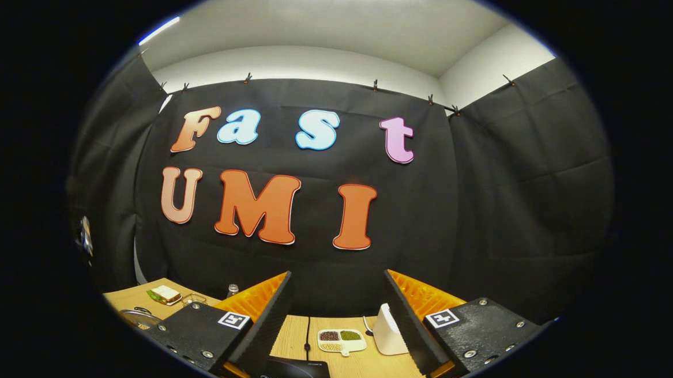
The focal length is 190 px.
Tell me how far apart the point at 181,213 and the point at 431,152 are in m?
1.245

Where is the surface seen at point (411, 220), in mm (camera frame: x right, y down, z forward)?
(325, 147, 765)

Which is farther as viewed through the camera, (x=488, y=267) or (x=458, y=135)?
(x=458, y=135)

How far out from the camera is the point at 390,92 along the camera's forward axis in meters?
0.915

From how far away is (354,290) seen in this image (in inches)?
26.70

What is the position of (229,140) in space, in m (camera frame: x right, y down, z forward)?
(-0.474, -0.257, 0.732)

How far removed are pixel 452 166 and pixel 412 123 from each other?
0.330 meters

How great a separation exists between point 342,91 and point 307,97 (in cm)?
18.3

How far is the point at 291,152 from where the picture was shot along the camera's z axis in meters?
0.752

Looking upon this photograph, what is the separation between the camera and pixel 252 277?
0.632 m

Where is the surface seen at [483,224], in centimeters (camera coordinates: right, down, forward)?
(68.2, 16.3, 67.0)

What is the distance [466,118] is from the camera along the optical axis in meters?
0.840

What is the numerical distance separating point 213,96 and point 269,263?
3.383 ft

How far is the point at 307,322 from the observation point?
56.6 centimetres

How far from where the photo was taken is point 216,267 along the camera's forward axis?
2.021 ft

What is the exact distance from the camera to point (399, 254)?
729 millimetres

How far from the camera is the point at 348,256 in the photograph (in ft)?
2.292

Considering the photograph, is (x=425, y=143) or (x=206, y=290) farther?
(x=425, y=143)

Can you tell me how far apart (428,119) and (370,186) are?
1.967 ft

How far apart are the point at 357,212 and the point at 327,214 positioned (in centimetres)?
11.8
